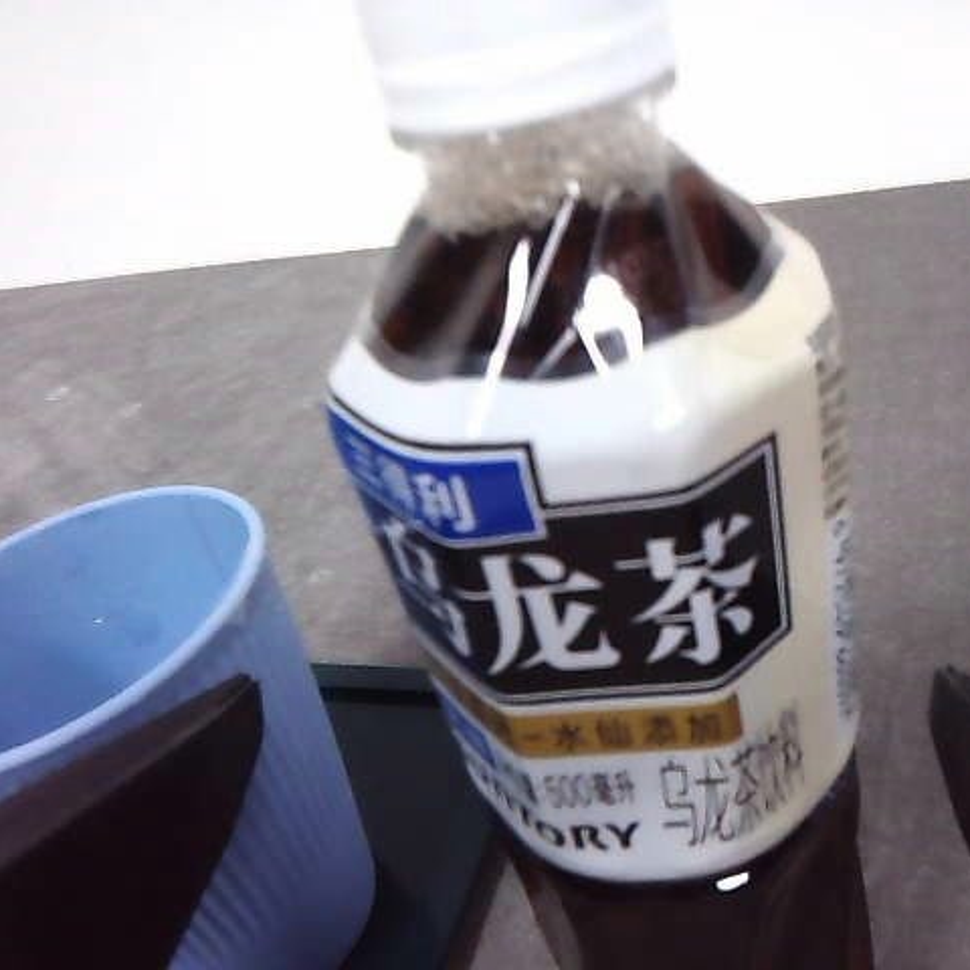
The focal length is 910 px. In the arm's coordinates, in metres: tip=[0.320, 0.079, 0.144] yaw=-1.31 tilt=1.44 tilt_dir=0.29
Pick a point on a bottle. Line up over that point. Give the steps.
Bottle: pixel (585, 413)
Spot straight below the gripper: (601, 700)
Gap right in the image ≈ 0.010 m
Gap up in the image ≈ -0.013 m (as if seen from straight overhead; perspective puts the point's pixel above the landing spot)
Image right, in the arm's axes = (cos(yaw), sin(yaw)) = (cos(-1.31), sin(-1.31)) = (0.258, -0.966)
Image up, in the arm's axes = (-sin(yaw), cos(yaw)) = (0.966, 0.258)
Move = gap right × image right + gap up × image up = 0.010 × (0.258, -0.966) + (-0.013) × (0.966, 0.258) = (-0.010, -0.013) m
Target = tip + move = (0.320, 0.079) + (-0.010, -0.013) = (0.310, 0.066) m
Length of the move = √((-0.010)² + (-0.013)²) = 0.016 m
Lined up before the move (within 0.02 m)? 0.016 < 0.02, so yes
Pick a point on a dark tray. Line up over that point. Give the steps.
Dark tray: pixel (431, 833)
Spot straight below the gripper: (601, 700)
Gap right in the image ≈ -0.072 m
Gap up in the image ≈ 0.077 m (as if seen from straight overhead; perspective puts the point's pixel below the landing spot)
Image right, in the arm's axes = (cos(yaw), sin(yaw)) = (cos(-1.31), sin(-1.31)) = (0.258, -0.966)
Image up, in the arm's axes = (-sin(yaw), cos(yaw)) = (0.966, 0.258)
Move = gap right × image right + gap up × image up = -0.072 × (0.258, -0.966) + 0.077 × (0.966, 0.258) = (0.056, 0.089) m
Target = tip + move = (0.320, 0.079) + (0.056, 0.089) = (0.376, 0.168) m
Length of the move = √(0.056² + 0.089²) = 0.105 m
Lined up before the move (within 0.02 m)? 0.105 ≥ 0.02, so no
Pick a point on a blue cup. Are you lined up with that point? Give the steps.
Blue cup: pixel (126, 605)
Spot straight below the gripper: (601, 700)
Gap right in the image ≈ -0.124 m
Gap up in the image ≈ 0.087 m
Image right, in the arm's axes = (cos(yaw), sin(yaw)) = (cos(-1.31), sin(-1.31)) = (0.258, -0.966)
Image up, in the arm's axes = (-sin(yaw), cos(yaw)) = (0.966, 0.258)
Move = gap right × image right + gap up × image up = -0.124 × (0.258, -0.966) + 0.087 × (0.966, 0.258) = (0.052, 0.142) m
Target = tip + move = (0.320, 0.079) + (0.052, 0.142) = (0.372, 0.221) m
Length of the move = √(0.052² + 0.142²) = 0.151 m
Lined up (within 0.02 m)? 0.151 ≥ 0.02, so no
